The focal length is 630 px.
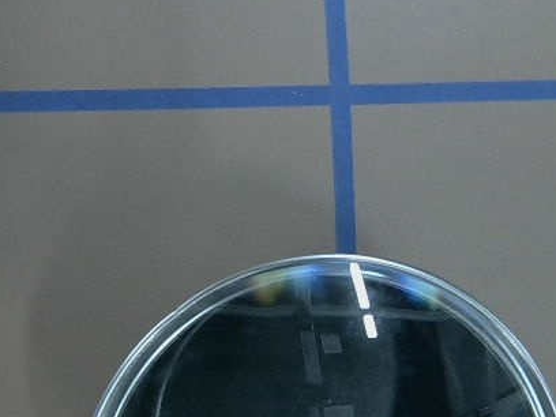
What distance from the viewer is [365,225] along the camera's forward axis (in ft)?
1.03

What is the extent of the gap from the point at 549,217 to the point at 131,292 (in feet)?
0.70

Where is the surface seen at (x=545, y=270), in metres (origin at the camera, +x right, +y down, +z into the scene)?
(0.136, 0.031, 0.317)

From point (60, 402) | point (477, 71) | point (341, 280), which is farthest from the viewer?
point (477, 71)

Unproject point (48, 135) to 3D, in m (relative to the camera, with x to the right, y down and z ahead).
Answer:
(-0.110, -0.035, 0.307)

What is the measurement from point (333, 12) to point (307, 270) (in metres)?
0.15

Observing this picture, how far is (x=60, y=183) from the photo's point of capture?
30.6 centimetres

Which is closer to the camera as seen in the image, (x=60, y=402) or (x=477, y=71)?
(x=60, y=402)

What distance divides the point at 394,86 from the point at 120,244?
15.6 cm

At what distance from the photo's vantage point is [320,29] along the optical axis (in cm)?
31.7

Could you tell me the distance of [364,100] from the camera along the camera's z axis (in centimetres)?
31.7

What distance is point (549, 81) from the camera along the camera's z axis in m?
0.32

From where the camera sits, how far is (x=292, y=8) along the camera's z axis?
317 millimetres

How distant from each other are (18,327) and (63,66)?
12.7 centimetres

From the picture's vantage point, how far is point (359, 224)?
0.31 meters

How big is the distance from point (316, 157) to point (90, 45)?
0.12m

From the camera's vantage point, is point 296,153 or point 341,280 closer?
point 341,280

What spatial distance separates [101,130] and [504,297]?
216mm

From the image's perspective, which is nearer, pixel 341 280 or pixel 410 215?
pixel 341 280

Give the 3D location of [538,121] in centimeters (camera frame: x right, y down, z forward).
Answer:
(13.3, -4.4, 32.1)

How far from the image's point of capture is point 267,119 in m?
0.31

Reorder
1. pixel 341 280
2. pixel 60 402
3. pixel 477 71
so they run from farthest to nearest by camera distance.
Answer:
1. pixel 477 71
2. pixel 60 402
3. pixel 341 280

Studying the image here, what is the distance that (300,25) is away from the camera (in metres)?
0.32
